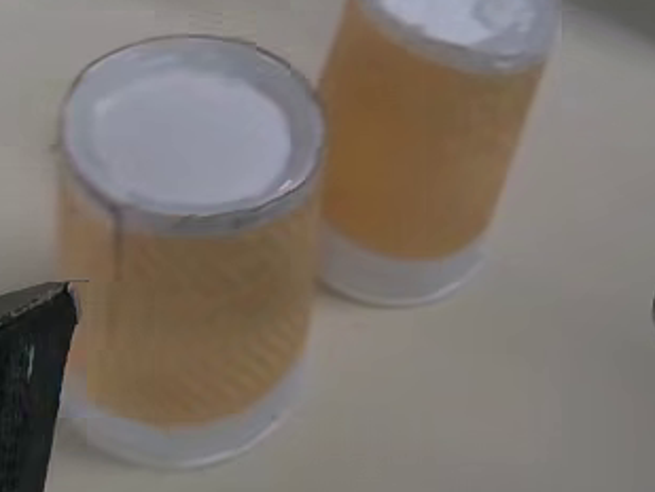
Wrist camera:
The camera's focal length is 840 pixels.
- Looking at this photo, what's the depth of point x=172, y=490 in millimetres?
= 201
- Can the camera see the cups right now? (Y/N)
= Y
